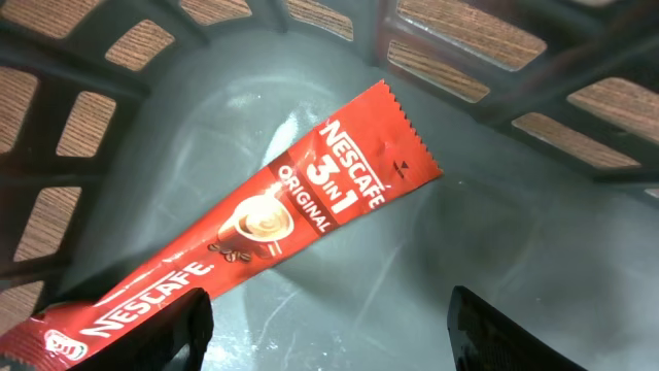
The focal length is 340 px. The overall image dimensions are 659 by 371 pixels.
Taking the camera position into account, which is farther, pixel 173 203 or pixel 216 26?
pixel 173 203

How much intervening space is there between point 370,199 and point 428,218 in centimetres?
2.5

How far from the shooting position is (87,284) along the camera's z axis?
13.6 centimetres

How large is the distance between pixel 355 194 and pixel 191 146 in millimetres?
70

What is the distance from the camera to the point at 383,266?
131 millimetres

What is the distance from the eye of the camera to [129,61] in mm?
111

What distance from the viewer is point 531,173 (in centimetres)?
12.3

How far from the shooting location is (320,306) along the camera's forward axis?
0.447 ft

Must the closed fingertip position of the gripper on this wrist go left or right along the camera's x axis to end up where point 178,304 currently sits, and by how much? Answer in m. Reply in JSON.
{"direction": "left", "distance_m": 0.035}

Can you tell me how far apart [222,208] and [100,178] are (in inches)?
1.97

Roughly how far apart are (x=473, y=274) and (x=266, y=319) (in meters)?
0.086

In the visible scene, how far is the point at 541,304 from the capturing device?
4.98 inches

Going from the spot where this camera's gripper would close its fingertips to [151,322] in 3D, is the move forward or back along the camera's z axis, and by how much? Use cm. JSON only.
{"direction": "back", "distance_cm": 2.4}

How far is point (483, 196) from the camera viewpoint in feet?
0.407

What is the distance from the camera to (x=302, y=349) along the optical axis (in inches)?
5.49

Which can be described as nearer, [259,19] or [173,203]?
[259,19]

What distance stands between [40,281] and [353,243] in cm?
11.8

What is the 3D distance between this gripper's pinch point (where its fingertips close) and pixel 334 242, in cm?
3.9

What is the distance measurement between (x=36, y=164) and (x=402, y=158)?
0.118 metres

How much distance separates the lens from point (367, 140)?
120 millimetres

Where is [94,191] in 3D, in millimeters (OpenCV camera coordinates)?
(-89, 2, 126)

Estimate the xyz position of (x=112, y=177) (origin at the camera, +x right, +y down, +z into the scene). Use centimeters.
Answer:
(-8.5, -0.4, 12.9)

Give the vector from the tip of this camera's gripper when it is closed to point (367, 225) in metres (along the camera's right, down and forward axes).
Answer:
(0.015, -0.019, 0.035)

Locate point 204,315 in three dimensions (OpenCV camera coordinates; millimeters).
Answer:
(-35, 36, 92)

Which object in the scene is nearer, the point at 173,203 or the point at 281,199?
the point at 281,199
